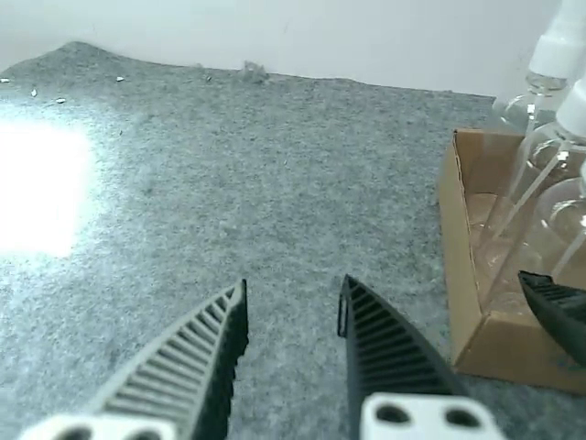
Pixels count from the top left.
<question>Report the depth value at the box @ column 490, row 340. Use mm. No need to be exact.</question>
<answer>187</answer>
<question>Please compute the straight-line distance between the surface at column 75, row 194 and the surface at column 331, row 368. Use mm. No need to be exact.</question>
<answer>238</answer>
<question>Compute the depth of the pale wall @ column 320, row 38 in camera coordinates. Use mm. No need to be exact.</question>
<answer>425</answer>
<question>The surface at column 75, row 194 vs the surface at column 331, row 368: is the first one farther from the camera?</question>
<answer>yes</answer>
<question>Between the box @ column 490, row 340 and the pale wall @ column 320, row 38, how far is it (mm)? No need to be exact.</question>
<answer>345</answer>
